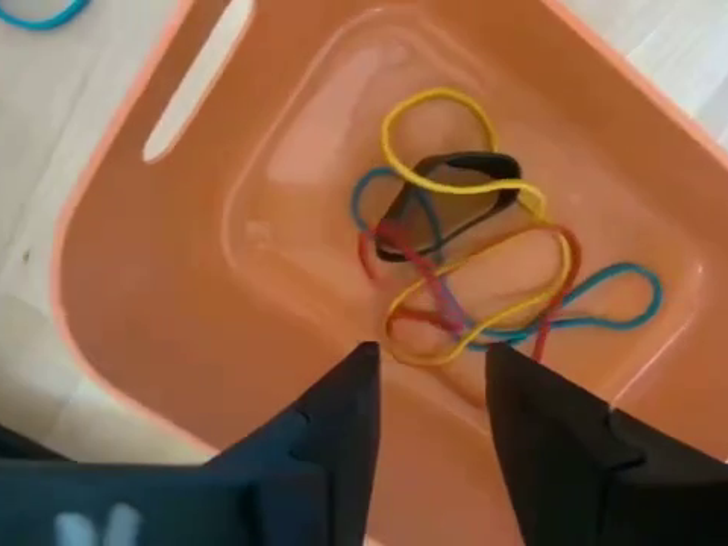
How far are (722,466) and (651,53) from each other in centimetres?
16.7

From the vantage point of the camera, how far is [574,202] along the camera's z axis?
0.606ft

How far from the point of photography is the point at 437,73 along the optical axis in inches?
6.81

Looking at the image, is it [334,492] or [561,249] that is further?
[561,249]

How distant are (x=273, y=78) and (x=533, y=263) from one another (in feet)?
0.384

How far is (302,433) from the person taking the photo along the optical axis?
0.212 ft

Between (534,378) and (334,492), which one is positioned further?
(534,378)

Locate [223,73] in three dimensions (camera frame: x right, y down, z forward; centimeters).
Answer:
(-3.6, -5.1, 12.6)

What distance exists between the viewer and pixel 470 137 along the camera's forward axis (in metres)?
0.179

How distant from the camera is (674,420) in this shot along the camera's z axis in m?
0.178

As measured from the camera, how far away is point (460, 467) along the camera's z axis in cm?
18.0

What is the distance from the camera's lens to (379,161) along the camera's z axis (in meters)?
0.181

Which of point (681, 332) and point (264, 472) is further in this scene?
point (681, 332)

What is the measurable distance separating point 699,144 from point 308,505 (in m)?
0.141

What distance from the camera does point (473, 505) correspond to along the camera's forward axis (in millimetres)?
166

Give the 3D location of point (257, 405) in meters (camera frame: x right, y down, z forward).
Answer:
(-0.031, 0.038, 0.141)

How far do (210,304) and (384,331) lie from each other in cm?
7.0
